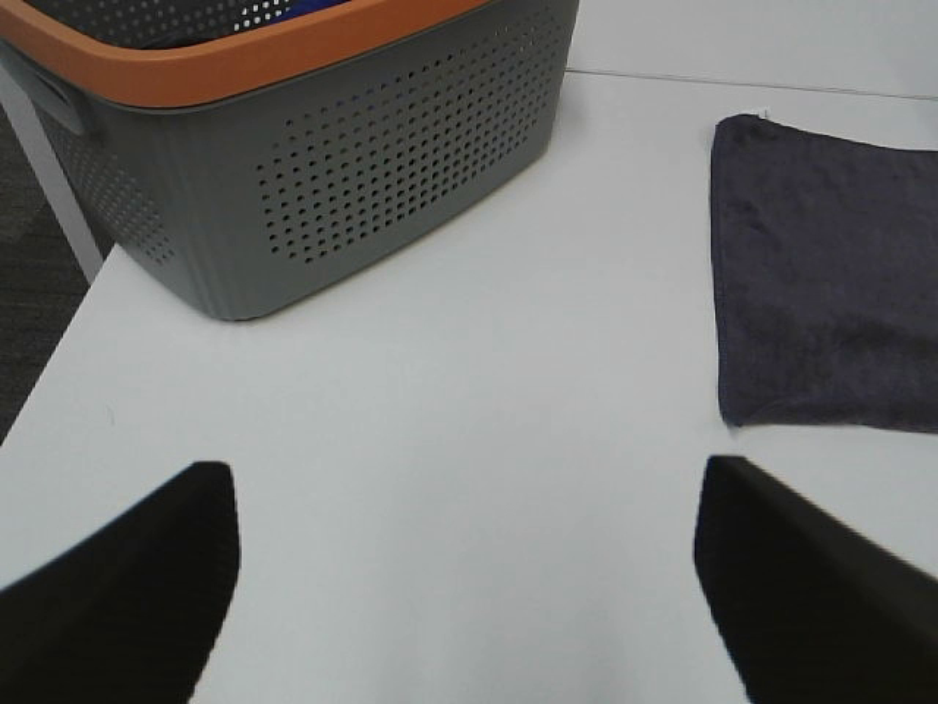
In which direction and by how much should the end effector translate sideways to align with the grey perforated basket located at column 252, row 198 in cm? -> 11.3 centimetres to the left
